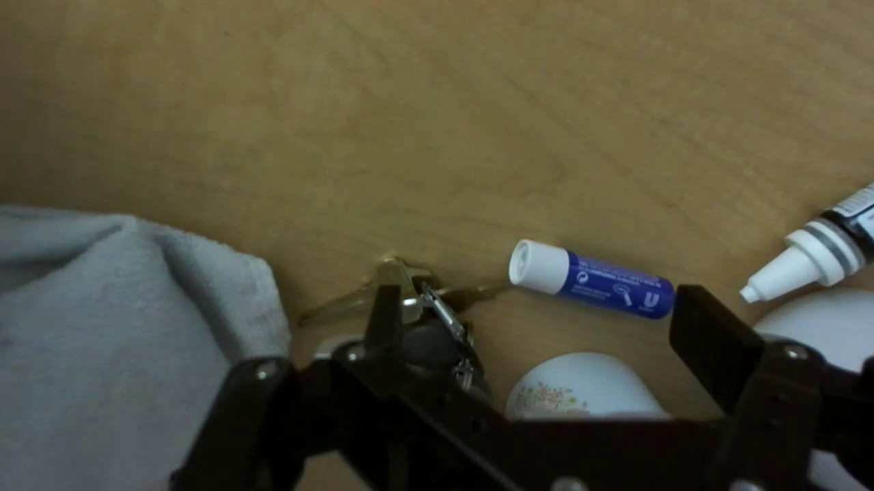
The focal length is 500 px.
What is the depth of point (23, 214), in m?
0.176
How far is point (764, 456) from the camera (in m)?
0.075
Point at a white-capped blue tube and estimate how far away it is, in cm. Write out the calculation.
Position in the image: (554, 271)
Opposite edges: (586, 302), (597, 260)
Apparent span = √((597 − 586)² + (302 − 260)²) = 43 px
Actual span ≈ 1.8 cm
Depth = focal length × actual span ÷ apparent span = 500 × 1.8 ÷ 43 = 20.9 cm
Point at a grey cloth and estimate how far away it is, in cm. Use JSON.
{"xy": [138, 305], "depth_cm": 16.8}
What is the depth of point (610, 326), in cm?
23.7
